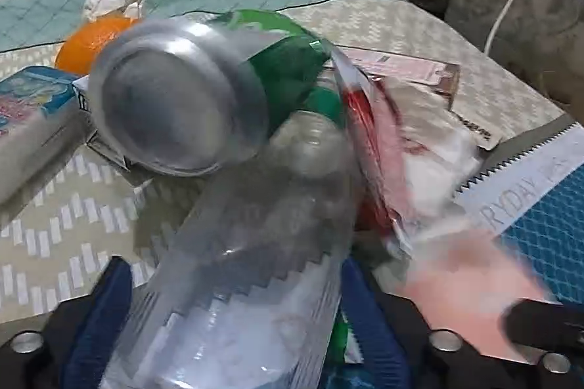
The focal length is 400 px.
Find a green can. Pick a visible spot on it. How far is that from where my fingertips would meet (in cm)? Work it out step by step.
Where the fingertips would meet: at (236, 271), depth ≈ 13.1 cm
Green can: at (196, 100), depth ≈ 12.6 cm
Forward = object depth − fingertip depth = 12.6 − 13.1 = -0.5 cm
Right of the fingertips ≈ -1.3 cm
Down from the fingertips ≈ -5.6 cm
Total distance = √(forward² + right² + down²) = √((-0.5)² + (-1.3)² + (-5.6)²) = 5.8 cm
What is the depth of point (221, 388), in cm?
10.2
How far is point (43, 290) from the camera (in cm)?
16.2
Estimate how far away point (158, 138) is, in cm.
14.0
